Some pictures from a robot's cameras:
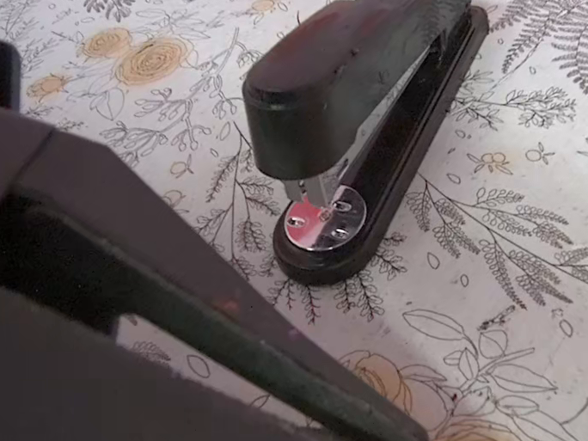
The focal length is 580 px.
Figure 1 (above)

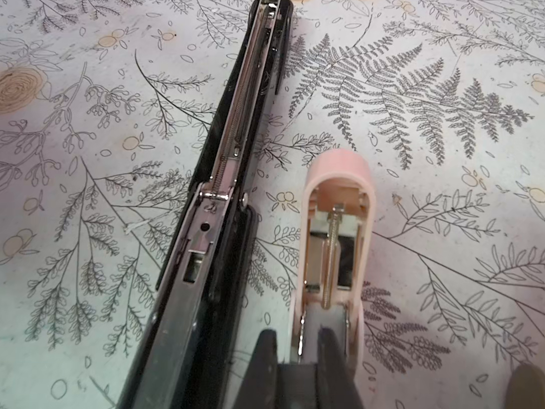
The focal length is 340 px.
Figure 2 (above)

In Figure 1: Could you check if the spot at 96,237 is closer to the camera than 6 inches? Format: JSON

{"answer": true}

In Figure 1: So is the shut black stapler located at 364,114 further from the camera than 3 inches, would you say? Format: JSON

{"answer": true}

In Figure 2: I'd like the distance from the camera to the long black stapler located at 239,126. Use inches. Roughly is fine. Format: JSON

{"answer_in": 6}

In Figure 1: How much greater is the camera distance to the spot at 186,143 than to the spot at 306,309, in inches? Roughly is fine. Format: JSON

{"answer_in": 3}

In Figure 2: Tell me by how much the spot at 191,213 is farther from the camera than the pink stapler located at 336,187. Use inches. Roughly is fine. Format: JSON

{"answer_in": 2}

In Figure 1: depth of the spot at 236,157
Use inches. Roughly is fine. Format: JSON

{"answer_in": 10}

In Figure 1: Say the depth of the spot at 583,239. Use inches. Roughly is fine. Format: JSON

{"answer_in": 7}

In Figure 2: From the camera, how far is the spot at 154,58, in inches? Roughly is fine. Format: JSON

{"answer_in": 9}

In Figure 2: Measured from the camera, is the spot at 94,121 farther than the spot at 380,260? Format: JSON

{"answer": true}

